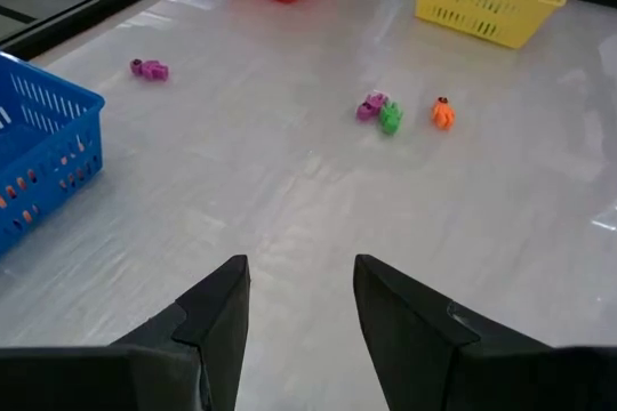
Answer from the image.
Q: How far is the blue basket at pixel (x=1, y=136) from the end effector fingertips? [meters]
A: 0.257
